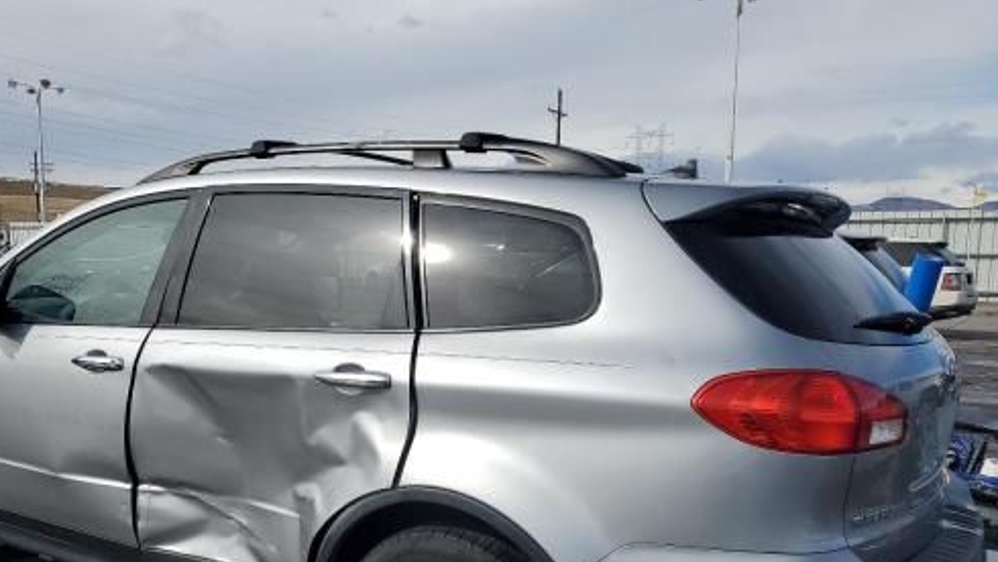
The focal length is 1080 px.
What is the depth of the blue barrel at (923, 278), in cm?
557.8
